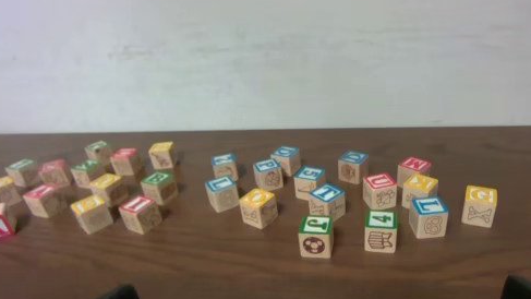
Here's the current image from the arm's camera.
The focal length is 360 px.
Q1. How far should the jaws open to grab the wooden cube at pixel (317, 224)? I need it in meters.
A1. around 0.032m

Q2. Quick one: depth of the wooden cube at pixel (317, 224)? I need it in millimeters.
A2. around 347mm

